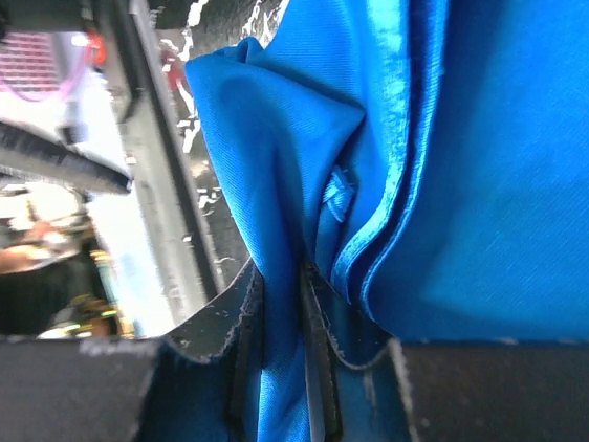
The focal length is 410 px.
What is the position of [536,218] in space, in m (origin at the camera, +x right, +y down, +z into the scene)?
(0.047, -0.001, 0.080)

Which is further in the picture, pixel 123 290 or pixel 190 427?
pixel 123 290

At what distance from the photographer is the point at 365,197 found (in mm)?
116

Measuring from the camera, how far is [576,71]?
0.223ft

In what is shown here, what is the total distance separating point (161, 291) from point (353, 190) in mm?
306

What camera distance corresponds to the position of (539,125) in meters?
0.075

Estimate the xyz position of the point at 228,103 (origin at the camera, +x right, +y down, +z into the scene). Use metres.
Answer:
(-0.019, -0.035, 0.119)

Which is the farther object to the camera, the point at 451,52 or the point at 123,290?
the point at 123,290

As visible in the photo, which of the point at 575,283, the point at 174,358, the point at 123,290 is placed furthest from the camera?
the point at 123,290

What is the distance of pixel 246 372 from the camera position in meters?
0.071

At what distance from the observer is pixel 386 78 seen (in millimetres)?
90

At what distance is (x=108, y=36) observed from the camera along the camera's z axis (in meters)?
0.290

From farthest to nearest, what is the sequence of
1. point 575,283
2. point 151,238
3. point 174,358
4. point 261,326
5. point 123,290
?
point 123,290
point 151,238
point 261,326
point 575,283
point 174,358

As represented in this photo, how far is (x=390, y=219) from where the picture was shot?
0.104 m

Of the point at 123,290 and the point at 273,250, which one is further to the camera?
the point at 123,290

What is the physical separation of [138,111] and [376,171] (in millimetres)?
246

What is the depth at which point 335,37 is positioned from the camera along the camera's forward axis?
104 mm

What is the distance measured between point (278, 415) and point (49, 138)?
0.349 feet

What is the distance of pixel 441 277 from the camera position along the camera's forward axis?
0.102 metres

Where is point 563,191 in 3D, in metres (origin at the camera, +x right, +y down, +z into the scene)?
(0.049, -0.005, 0.074)

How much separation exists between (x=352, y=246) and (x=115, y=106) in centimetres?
29.4

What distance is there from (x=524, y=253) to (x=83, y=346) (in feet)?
0.268

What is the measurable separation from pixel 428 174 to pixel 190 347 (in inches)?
2.57
